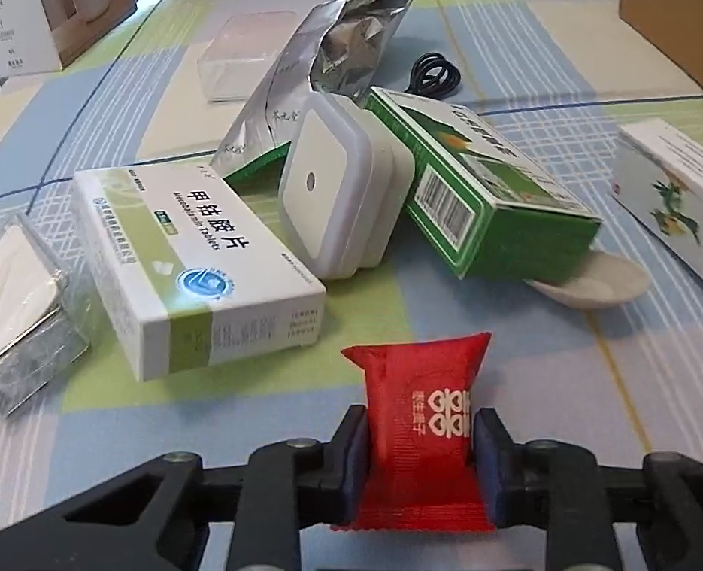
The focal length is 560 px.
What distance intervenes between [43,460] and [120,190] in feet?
0.39

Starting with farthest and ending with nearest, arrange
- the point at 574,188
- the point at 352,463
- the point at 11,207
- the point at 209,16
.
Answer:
1. the point at 209,16
2. the point at 11,207
3. the point at 574,188
4. the point at 352,463

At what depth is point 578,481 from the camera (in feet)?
0.27

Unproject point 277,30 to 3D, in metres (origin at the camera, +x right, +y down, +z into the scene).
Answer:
(-0.056, -0.176, 0.360)

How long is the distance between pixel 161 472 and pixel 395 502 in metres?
0.07

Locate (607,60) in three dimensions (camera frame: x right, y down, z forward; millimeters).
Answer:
(179, -163, 348)

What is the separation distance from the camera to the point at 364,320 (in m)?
0.22

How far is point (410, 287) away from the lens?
22.9cm

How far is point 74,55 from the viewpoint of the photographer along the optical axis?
458 millimetres

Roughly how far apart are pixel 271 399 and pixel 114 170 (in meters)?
0.13

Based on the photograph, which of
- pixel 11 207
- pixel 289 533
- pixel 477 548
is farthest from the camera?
pixel 11 207

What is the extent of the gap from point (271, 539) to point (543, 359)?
0.491 ft

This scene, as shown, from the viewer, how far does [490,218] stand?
0.580ft

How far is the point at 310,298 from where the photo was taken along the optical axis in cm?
20.1

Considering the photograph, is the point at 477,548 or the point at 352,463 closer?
the point at 352,463

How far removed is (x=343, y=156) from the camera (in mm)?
204

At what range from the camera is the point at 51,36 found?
424 mm

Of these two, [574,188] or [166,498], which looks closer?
[166,498]

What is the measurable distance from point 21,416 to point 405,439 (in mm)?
172

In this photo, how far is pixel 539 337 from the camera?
20.3 centimetres

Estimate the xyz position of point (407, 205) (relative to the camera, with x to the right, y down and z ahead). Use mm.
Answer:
(22, -32, 222)

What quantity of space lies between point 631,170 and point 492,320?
0.319ft

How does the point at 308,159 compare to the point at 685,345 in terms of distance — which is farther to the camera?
the point at 308,159
